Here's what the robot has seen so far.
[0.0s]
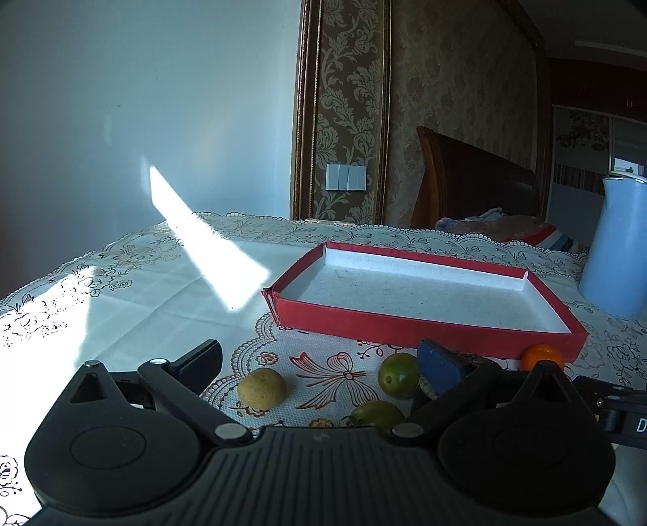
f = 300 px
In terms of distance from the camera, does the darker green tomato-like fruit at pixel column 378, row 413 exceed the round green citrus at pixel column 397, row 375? No.
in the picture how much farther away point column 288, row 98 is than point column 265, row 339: 567 mm.
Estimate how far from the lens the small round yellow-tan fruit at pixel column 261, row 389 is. 176 mm.
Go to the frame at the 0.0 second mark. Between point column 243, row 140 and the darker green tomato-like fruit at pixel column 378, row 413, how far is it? 871 mm.
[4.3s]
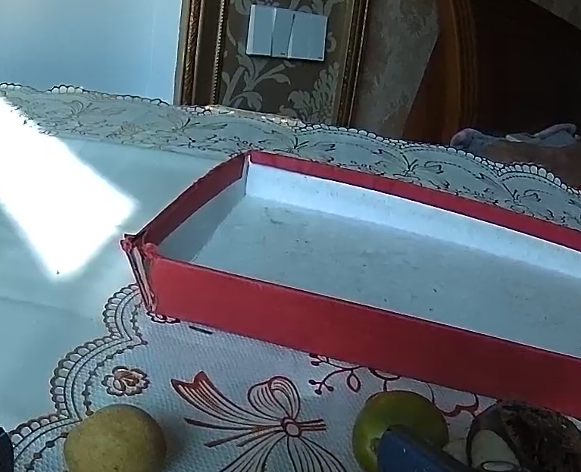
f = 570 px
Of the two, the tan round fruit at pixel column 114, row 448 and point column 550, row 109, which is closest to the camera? The tan round fruit at pixel column 114, row 448.
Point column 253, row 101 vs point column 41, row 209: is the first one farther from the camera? Yes.
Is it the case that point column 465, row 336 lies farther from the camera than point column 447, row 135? No.
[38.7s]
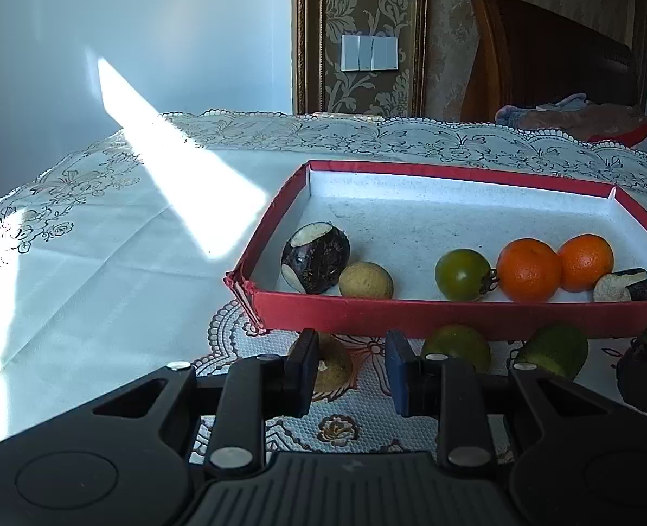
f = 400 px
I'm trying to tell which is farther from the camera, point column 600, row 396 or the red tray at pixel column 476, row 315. The red tray at pixel column 476, row 315.
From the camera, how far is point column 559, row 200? 341 mm.
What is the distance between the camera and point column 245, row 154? 483 mm.
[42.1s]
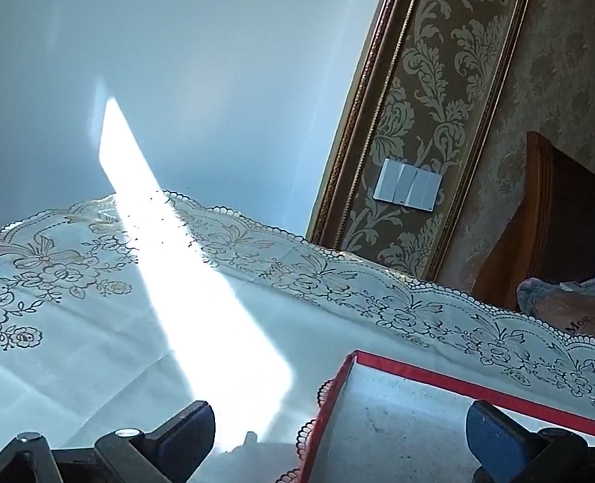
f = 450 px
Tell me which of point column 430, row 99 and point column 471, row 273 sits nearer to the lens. Point column 430, row 99.
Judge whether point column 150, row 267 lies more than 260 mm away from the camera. Yes.
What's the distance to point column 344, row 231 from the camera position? 939 mm.
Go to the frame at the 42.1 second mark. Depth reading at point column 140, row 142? 769 mm.
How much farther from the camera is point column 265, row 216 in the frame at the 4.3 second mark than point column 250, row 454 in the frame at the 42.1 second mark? 142 mm.
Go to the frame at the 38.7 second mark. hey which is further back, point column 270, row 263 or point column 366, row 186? Point column 366, row 186.
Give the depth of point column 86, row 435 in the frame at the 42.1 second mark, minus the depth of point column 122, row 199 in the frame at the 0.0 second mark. -502 mm.
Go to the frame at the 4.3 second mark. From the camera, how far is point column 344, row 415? 216 mm.
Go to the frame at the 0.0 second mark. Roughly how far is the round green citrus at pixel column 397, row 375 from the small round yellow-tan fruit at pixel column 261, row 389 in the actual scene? 89 mm.
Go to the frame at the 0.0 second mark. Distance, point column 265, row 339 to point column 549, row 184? 3669 mm.
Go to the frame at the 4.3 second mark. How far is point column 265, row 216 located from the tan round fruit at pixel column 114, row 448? 249 mm.
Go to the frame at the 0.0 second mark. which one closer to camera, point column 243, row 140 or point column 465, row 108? Point column 243, row 140.
